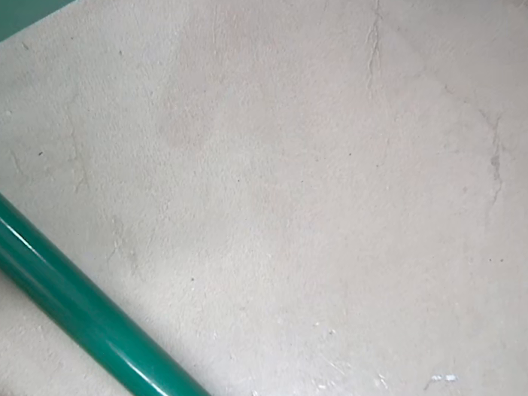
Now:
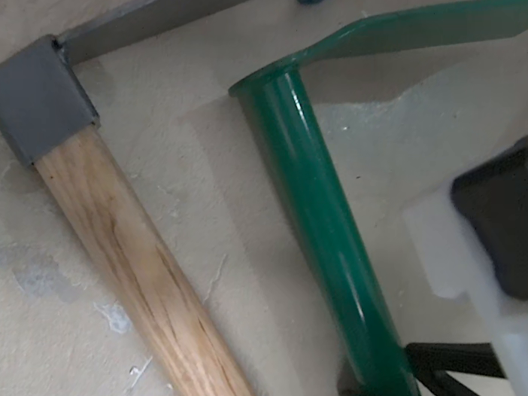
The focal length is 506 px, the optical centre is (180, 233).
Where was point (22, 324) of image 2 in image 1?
out of view
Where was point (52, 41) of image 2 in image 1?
out of view
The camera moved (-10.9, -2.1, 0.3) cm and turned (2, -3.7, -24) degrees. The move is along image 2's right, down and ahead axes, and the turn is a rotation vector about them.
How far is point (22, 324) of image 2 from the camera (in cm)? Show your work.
Same point in image 1: out of view, so can't triangulate
Depth ≈ 18.8 cm
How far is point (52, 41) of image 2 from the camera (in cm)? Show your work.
Same point in image 1: out of view, so can't triangulate
Depth ≈ 16.3 cm
